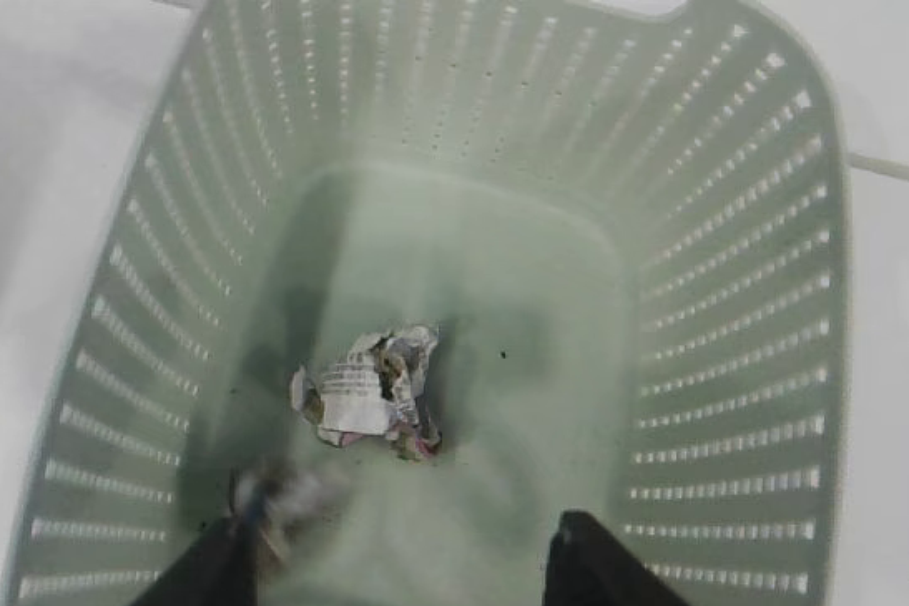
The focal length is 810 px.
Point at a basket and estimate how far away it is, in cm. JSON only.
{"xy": [599, 191], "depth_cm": 26.3}
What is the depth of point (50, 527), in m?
0.16
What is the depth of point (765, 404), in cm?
19.6
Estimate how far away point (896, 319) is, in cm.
27.8
